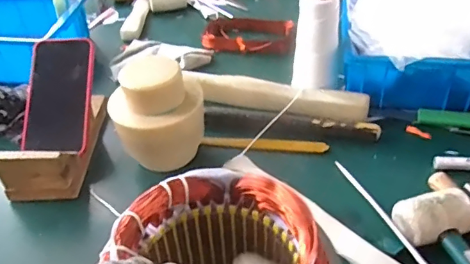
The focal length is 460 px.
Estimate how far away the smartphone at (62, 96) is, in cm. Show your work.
Edges: (65, 38), (54, 151)
True size across the view ~ 14.7 cm
Apparent size = sqrt((65 - 54)**2 + (151 - 38)**2) = 114 px
Depth = focal length * true size / apparent size = 460 * 14.7 / 114 = 59.3 cm
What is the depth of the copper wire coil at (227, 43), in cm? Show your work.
Edges: (202, 33), (294, 38)
True size across the view ~ 17.4 cm
Apparent size = sqrt((294 - 202)**2 + (38 - 33)**2) = 92 px
Depth = focal length * true size / apparent size = 460 * 17.4 / 92 = 87.0 cm
